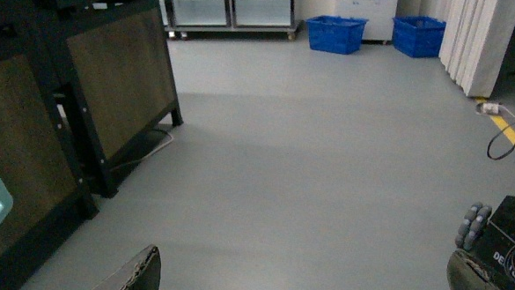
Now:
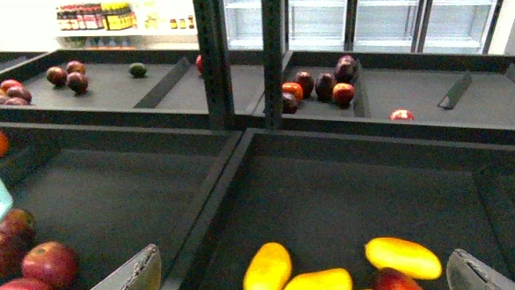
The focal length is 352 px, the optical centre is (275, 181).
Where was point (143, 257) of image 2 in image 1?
on the gripper
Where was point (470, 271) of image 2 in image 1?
on the gripper
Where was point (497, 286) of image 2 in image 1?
on the gripper
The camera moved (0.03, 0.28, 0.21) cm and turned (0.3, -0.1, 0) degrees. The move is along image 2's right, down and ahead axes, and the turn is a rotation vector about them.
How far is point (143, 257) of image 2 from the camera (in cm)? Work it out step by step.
Same point in image 1: it moves with the camera, so can't triangulate
Estimated depth ≈ 8.9 cm
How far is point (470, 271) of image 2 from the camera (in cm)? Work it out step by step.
Same point in image 1: it moves with the camera, so can't triangulate
Estimated depth ≈ 9.0 cm
